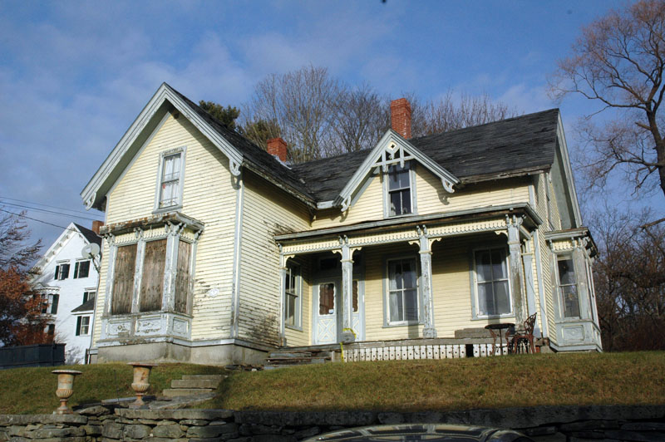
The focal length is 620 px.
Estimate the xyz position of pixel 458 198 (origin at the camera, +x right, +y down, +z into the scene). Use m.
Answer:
(3.61, -0.63, 17.80)

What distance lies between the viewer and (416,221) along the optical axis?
52.7ft

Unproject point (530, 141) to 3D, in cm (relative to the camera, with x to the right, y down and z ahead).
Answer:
(581, -233, 1819)

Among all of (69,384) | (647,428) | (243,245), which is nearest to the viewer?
(647,428)

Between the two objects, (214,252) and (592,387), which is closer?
(592,387)

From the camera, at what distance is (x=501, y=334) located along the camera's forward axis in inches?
561

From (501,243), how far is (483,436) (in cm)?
1423

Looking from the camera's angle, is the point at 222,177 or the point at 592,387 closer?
the point at 592,387

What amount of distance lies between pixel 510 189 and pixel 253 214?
717 centimetres

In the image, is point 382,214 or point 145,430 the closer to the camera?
point 145,430

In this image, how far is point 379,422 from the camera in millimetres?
8508

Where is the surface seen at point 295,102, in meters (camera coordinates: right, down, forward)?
(-2.43, -7.78, 40.78)

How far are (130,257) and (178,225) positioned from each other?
6.49 feet

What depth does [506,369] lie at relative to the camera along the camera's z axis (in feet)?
34.6

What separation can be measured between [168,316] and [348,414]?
847 centimetres

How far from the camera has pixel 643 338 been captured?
25.0m

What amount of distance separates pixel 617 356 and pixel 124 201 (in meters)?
14.6

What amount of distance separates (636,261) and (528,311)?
59.4 feet

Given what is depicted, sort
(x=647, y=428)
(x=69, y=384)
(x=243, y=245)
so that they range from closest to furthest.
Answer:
(x=647, y=428) → (x=69, y=384) → (x=243, y=245)

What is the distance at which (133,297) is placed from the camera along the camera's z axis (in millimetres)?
16797

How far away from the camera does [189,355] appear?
1627cm

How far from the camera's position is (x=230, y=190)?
682 inches

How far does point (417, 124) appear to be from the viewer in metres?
41.9
